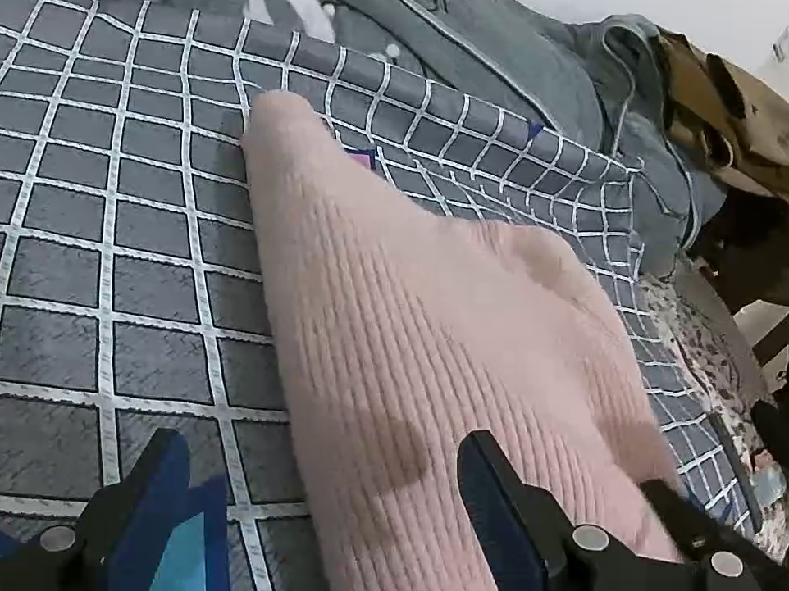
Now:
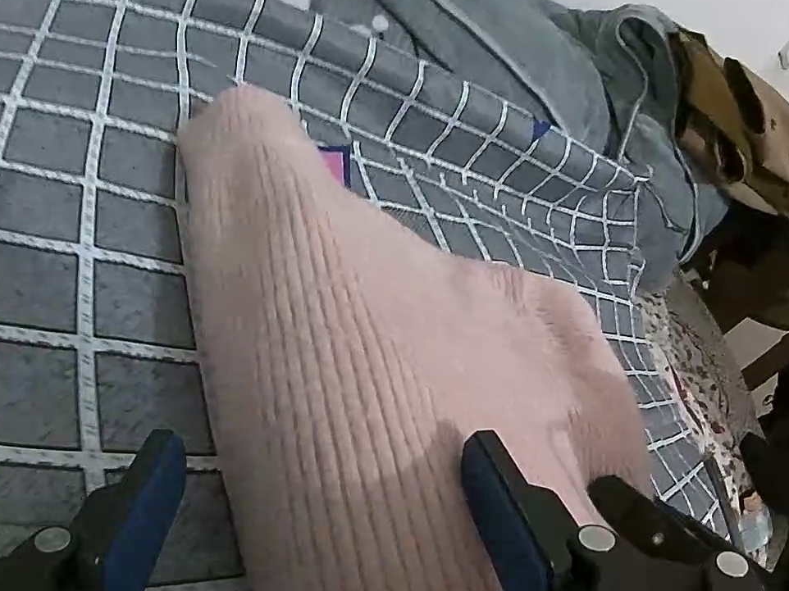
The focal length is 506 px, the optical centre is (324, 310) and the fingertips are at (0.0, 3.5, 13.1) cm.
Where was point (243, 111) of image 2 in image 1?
[289, 124]
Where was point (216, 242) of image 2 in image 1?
[275, 223]
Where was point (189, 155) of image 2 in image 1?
[253, 155]
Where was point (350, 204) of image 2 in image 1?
[377, 194]
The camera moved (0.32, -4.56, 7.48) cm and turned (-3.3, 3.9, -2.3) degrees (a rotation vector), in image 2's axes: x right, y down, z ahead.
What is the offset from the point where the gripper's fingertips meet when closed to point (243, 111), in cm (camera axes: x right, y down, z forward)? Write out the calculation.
Match in image 1: (289, 124)
Lens distortion: too large to triangulate
Depth ≈ 20.1 cm
Right of the camera ≈ -3.4 cm
Down from the camera ≈ -8.4 cm
Offset = (right, down, depth) - fingertips = (-3.4, -8.4, 20.1) - (0.0, 3.5, 13.1) = (-3.4, -11.9, 7.0) cm
Between the fingers? no
